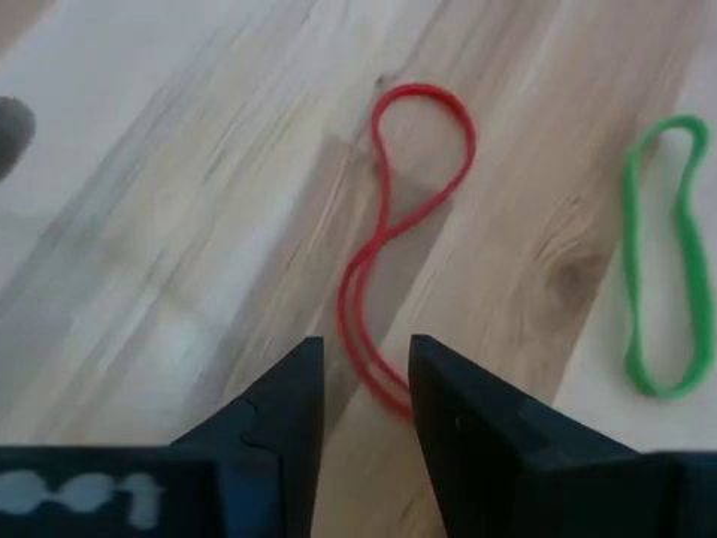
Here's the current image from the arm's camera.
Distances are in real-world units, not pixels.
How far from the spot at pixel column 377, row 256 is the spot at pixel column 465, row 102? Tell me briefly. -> I'd say 55 millimeters.
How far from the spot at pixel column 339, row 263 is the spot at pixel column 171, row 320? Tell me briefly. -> I'd say 44 millimeters.
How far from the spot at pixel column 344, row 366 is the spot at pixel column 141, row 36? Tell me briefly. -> I'd say 110 millimeters.
